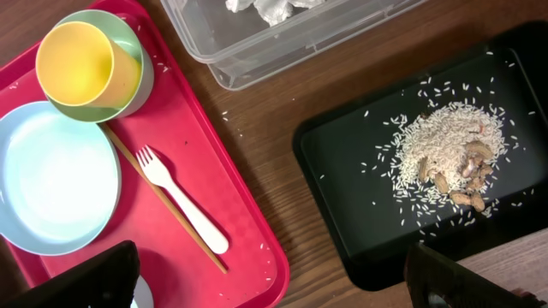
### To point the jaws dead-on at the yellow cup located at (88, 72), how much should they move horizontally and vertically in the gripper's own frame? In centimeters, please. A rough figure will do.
18 cm to the left, 3 cm up.

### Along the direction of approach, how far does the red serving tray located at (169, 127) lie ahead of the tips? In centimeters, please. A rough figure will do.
~24 cm.

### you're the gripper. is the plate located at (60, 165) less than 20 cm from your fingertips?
No.

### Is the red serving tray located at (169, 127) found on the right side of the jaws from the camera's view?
No.

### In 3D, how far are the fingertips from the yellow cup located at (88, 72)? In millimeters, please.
~275 mm.

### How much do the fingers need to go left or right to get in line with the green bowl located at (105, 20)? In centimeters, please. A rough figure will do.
17 cm to the left.

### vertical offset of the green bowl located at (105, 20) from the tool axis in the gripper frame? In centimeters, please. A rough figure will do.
8 cm up.

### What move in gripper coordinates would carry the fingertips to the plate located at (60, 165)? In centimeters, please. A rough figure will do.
26 cm to the left, 9 cm down, 23 cm forward.

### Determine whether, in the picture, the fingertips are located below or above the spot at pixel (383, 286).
Above.

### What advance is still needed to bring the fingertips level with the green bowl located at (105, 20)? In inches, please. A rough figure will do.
~10 in.

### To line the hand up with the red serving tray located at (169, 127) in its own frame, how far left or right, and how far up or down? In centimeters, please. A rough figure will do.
12 cm to the left, 4 cm down.

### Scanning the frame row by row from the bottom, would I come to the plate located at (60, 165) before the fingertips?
No.

